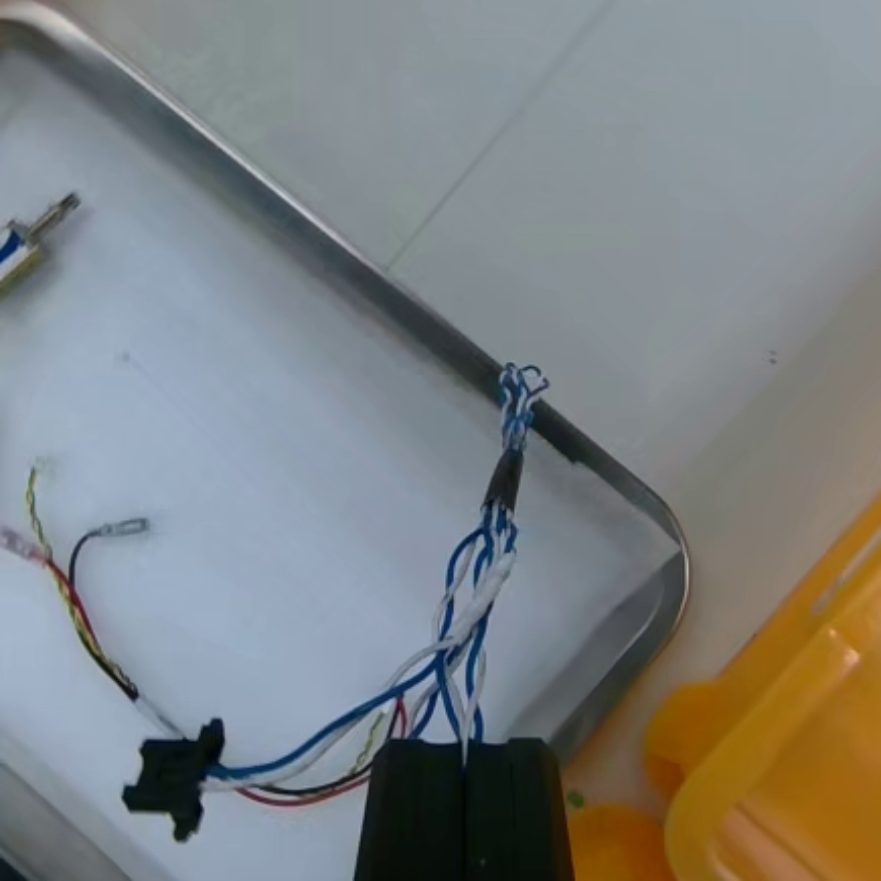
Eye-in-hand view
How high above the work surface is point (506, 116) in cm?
~0.0 centimetres
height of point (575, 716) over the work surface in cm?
~3.1 centimetres
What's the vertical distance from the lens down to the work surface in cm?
~31.0 centimetres
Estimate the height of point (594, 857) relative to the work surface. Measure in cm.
~2.4 centimetres
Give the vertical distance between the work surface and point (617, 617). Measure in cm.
~1.6 centimetres
